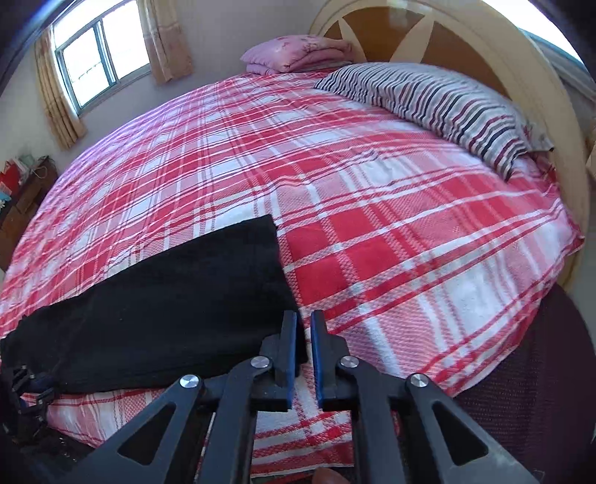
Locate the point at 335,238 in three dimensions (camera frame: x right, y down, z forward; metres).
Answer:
(0.027, -0.014, 0.175)

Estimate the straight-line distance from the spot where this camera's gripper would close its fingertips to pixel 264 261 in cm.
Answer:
5.0

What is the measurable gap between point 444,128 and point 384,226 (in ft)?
0.957

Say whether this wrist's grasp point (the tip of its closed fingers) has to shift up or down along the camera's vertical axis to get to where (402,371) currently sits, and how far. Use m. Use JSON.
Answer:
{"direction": "down", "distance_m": 0.028}

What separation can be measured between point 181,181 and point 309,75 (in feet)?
2.423

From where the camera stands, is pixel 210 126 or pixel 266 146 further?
pixel 210 126

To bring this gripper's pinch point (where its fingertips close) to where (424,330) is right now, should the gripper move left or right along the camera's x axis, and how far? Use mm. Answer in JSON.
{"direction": "right", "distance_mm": 73}

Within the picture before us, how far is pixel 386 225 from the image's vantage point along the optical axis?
172 mm

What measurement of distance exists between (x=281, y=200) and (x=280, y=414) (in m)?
0.185

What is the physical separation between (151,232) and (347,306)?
0.244m

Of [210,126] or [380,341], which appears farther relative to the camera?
[210,126]

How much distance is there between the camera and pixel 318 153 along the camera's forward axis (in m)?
0.292

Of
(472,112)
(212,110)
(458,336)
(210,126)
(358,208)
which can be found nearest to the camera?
(458,336)

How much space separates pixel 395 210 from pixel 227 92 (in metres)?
0.895

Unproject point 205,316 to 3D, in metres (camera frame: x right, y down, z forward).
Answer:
(-0.065, 0.041, 0.143)

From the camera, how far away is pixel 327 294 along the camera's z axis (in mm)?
145

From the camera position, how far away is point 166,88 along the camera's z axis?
1.413 metres

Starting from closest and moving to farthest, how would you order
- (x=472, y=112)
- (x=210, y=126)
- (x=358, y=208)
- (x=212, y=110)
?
1. (x=358, y=208)
2. (x=472, y=112)
3. (x=210, y=126)
4. (x=212, y=110)

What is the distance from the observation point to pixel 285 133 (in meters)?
0.384

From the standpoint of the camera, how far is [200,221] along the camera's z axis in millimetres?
232

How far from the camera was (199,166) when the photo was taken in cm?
35.7

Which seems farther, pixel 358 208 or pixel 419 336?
pixel 358 208

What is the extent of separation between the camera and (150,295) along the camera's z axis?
166 mm

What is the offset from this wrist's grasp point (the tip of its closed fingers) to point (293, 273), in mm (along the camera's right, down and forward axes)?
(-6, -24, 33)

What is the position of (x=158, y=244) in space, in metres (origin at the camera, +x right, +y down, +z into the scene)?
(-0.160, -0.013, 0.221)

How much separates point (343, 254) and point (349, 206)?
0.193ft

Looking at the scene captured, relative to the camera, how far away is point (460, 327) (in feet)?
0.378
